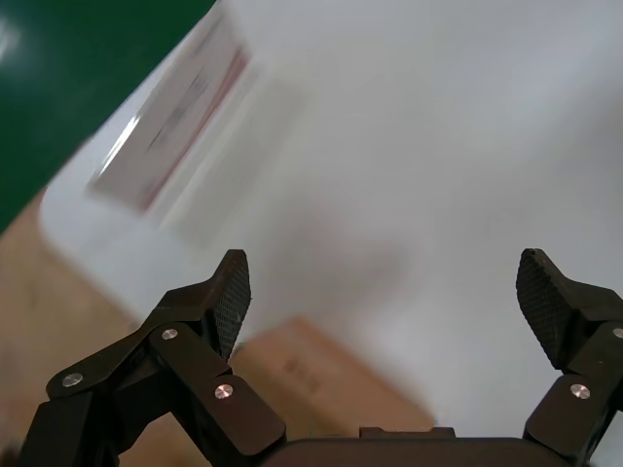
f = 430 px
Q1. Distance of the spot at (100, 61) from camera < 800 millimetres? (yes/no)
A1. yes

Q2. How far is the spot at (559, 213) from me, looking through this camera (mm)? Roughly is fine.
A2. approx. 443 millimetres

Q3. what is distance between the spot at (559, 213) and the spot at (100, 61)
(Unit: mm) Roughly is fine.
A3. approx. 648 millimetres

